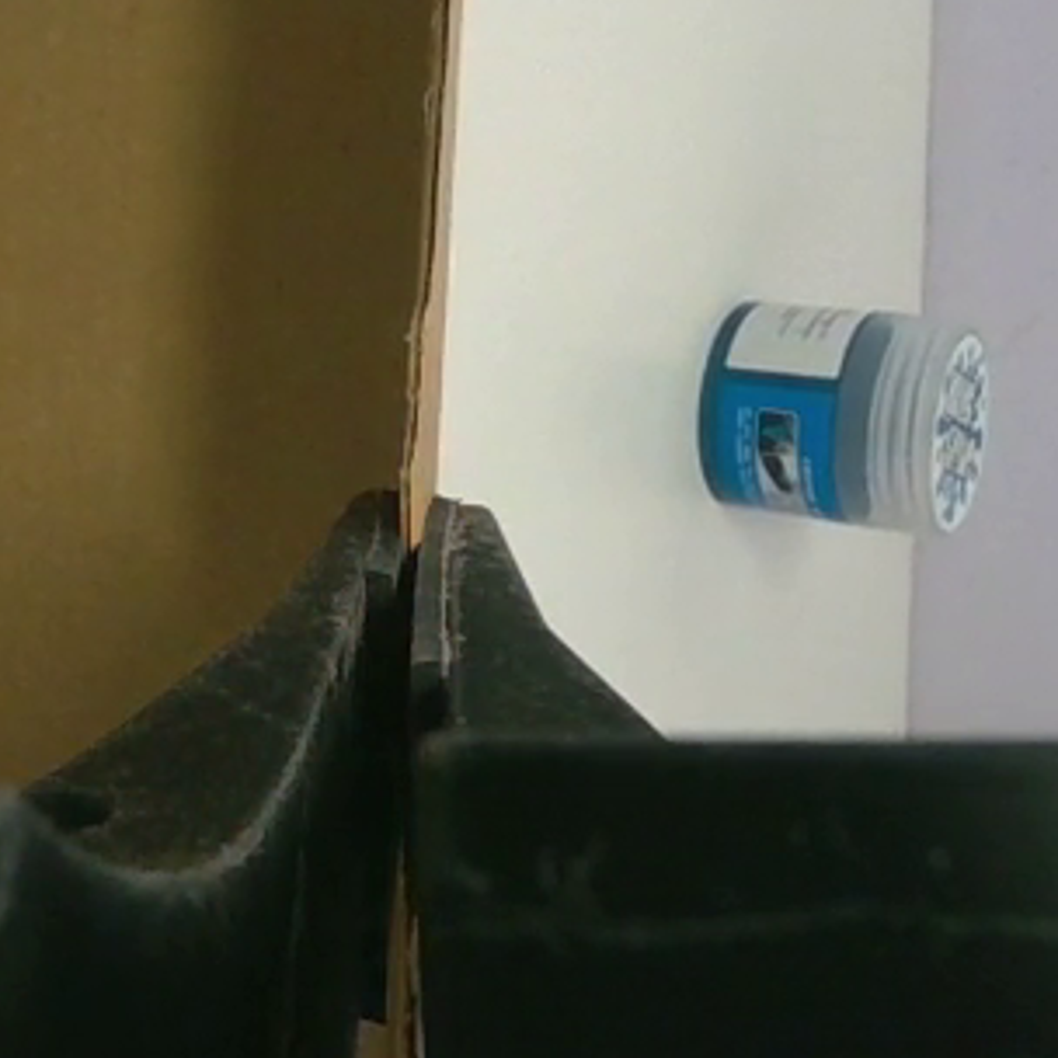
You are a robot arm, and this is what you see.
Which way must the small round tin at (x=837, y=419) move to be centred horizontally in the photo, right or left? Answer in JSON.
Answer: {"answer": "left"}
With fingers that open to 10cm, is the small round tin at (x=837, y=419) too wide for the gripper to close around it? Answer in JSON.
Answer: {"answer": false}
